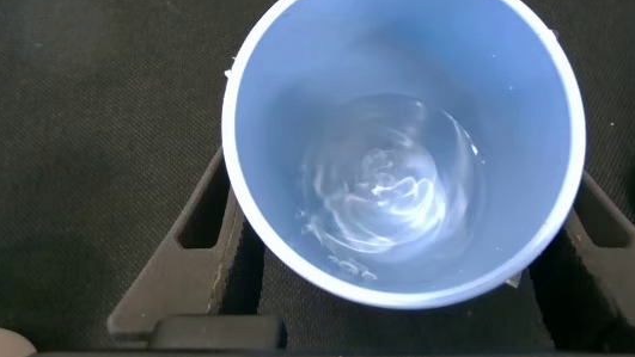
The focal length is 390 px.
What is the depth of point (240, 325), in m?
0.06
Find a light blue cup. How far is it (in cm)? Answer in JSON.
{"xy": [397, 25], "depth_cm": 10.2}
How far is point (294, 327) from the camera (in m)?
0.16
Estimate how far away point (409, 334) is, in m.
0.16
